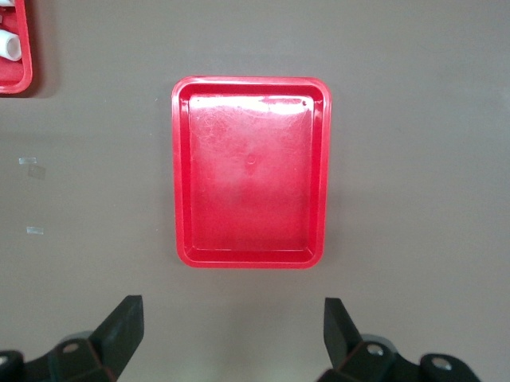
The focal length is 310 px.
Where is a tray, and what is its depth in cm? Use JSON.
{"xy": [252, 134], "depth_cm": 54.3}
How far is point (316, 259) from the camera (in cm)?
55.8
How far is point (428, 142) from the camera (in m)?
0.55
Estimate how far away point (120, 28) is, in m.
0.51
